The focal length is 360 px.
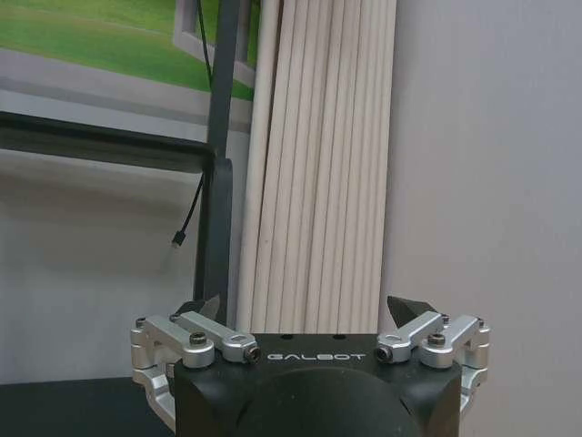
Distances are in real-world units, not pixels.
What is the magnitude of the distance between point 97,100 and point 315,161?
1.706 feet

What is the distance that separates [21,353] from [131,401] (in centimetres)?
27.9

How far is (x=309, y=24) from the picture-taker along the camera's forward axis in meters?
0.84

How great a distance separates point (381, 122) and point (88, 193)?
73.3 cm

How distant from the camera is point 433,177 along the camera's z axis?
0.82m

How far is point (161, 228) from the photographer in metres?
0.87

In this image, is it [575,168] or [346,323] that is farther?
[346,323]

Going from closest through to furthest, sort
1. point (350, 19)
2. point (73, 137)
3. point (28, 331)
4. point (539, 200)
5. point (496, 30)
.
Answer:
point (73, 137) < point (539, 200) < point (496, 30) < point (28, 331) < point (350, 19)

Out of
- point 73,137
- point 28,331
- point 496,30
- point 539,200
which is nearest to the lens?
point 73,137

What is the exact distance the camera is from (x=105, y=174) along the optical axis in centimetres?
81.9

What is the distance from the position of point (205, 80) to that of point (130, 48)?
0.18 meters

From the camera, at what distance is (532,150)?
0.62 metres

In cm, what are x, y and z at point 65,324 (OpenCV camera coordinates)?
(-49.9, 23.3, 79.8)

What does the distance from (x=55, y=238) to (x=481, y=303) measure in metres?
0.91

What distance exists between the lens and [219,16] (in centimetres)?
78.0

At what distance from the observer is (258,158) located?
2.692 ft

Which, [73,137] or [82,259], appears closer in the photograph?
[73,137]

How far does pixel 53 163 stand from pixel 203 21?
0.48 meters

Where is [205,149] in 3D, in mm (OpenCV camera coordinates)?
(-133, -119, 590)

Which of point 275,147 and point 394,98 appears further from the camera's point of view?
point 394,98

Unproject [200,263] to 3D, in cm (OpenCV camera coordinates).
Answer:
(-18.2, 9.0, 76.0)

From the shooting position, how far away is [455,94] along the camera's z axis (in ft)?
2.58

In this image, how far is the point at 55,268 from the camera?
0.79 metres
